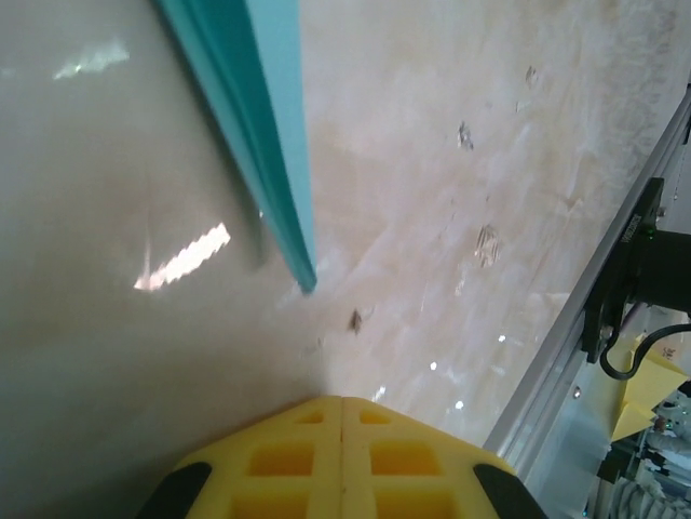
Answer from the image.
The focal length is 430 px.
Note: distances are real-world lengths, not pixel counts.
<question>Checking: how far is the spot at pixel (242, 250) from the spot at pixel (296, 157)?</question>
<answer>1.8 centimetres.</answer>
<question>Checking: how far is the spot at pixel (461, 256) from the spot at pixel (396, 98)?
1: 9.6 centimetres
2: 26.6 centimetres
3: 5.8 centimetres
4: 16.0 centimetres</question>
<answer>3</answer>
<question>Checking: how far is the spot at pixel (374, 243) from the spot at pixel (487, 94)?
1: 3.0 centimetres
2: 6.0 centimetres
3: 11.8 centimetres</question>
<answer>2</answer>
